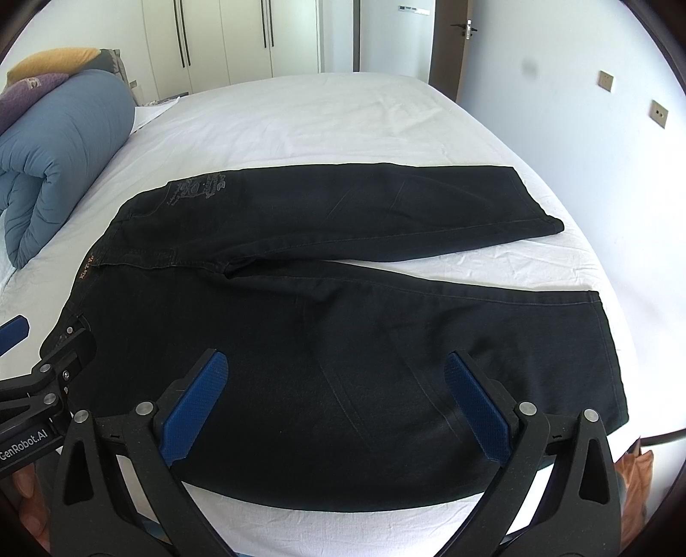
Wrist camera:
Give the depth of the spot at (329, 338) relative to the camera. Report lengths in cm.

21.5 centimeters

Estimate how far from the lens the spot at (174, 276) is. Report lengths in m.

0.262 meters

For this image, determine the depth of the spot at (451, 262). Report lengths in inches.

11.0 inches

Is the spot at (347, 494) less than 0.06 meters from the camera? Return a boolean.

False

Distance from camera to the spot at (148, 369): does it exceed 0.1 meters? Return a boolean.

True

